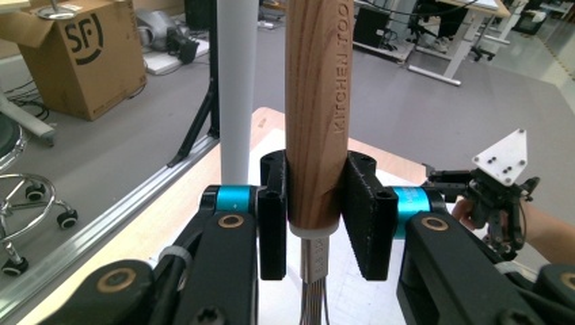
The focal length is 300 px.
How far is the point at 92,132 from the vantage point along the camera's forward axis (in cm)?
150.0

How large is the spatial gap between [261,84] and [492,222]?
1.937 metres

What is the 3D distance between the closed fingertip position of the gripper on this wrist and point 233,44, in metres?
0.080

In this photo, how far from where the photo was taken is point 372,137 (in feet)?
6.160

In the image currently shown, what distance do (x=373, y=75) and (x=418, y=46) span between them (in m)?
1.265

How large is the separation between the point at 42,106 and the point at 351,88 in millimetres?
2021

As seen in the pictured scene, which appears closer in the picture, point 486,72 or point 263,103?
point 263,103

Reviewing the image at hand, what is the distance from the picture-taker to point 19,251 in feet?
3.307

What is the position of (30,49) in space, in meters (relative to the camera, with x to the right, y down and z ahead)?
(-1.194, -0.527, 1.358)

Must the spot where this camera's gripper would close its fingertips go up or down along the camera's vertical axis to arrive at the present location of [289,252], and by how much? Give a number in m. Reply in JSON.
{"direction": "down", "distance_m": 0.132}

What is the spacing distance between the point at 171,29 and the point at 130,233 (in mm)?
2100

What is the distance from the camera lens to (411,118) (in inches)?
84.99

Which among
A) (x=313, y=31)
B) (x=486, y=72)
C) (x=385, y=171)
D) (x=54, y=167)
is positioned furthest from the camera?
(x=486, y=72)

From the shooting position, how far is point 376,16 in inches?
111.11

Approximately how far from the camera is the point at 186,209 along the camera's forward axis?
1.605ft

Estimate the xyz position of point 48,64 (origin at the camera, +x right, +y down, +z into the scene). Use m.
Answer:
(-1.134, -0.467, 1.382)

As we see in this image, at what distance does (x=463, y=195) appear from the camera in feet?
1.421

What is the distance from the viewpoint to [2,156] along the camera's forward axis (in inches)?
30.90

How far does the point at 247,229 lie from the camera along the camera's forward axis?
6.8 centimetres

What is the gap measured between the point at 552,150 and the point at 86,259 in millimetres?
2910

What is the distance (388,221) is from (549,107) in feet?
12.062

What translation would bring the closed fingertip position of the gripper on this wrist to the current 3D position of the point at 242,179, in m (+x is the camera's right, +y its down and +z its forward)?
(-0.040, 0.004, 0.081)

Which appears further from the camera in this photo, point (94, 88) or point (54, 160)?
point (94, 88)

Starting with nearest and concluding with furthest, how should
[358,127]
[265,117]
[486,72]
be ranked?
1. [265,117]
2. [358,127]
3. [486,72]

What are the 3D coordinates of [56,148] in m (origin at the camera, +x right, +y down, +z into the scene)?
(-1.096, -0.068, 1.383)

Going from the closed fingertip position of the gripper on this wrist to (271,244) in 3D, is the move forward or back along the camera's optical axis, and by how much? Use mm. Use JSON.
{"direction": "back", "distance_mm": 32}

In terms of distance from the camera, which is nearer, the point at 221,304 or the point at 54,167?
the point at 221,304
